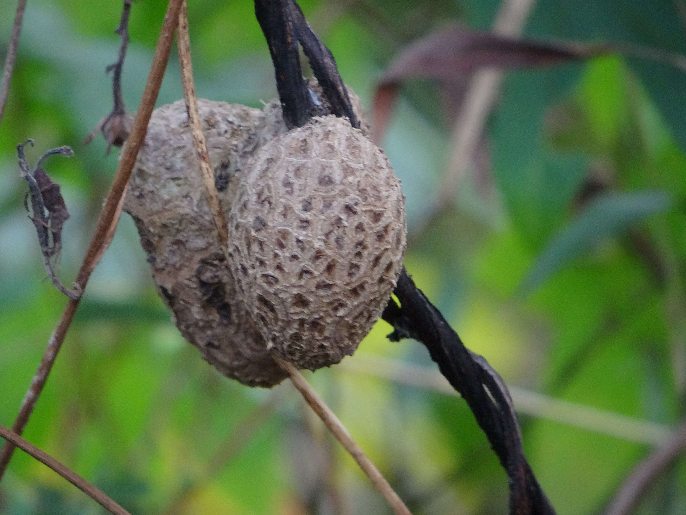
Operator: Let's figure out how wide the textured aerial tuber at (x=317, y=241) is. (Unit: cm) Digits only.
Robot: 2.6
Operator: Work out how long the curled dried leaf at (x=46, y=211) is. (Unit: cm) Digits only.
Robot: 2.4
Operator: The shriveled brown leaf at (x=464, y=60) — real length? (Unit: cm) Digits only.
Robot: 5.1
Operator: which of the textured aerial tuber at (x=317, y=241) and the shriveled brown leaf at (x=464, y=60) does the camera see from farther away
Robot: shriveled brown leaf
